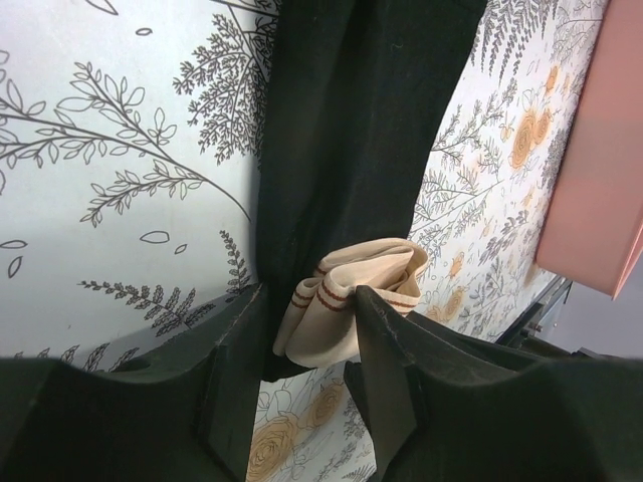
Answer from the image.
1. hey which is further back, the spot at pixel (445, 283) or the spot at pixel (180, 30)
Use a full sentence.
Of the two, the spot at pixel (445, 283) and the spot at pixel (180, 30), the farther is the spot at pixel (445, 283).
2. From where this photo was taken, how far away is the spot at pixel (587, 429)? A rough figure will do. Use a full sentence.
In camera coordinates, the spot at pixel (587, 429) has a depth of 0.03 meters.
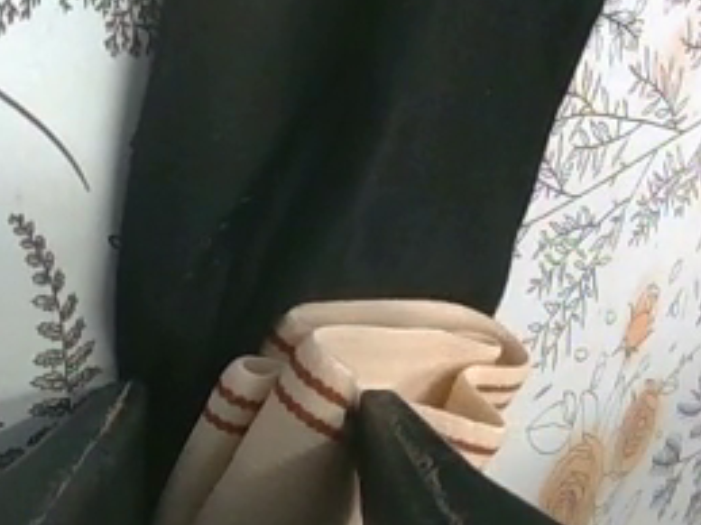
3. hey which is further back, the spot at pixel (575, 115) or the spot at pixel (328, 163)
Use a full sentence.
Of the two, the spot at pixel (575, 115) and the spot at pixel (328, 163), the farther is the spot at pixel (575, 115).
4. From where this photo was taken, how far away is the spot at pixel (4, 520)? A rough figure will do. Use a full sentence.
In camera coordinates, the spot at pixel (4, 520) has a depth of 0.09 meters.
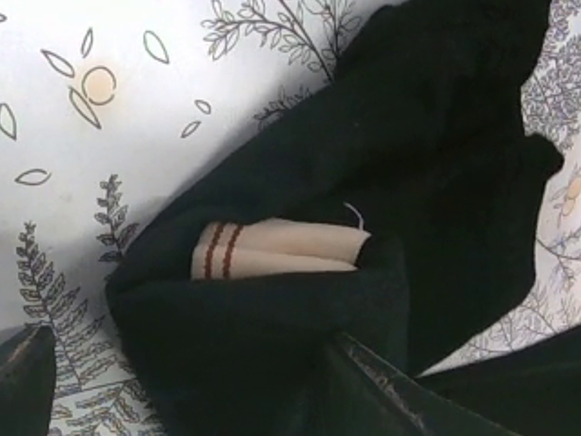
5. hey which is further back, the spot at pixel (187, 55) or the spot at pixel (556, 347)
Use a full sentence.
Of the two, the spot at pixel (187, 55) and the spot at pixel (556, 347), the farther is the spot at pixel (556, 347).
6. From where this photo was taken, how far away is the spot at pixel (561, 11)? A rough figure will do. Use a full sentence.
In camera coordinates, the spot at pixel (561, 11) has a depth of 0.24 meters.
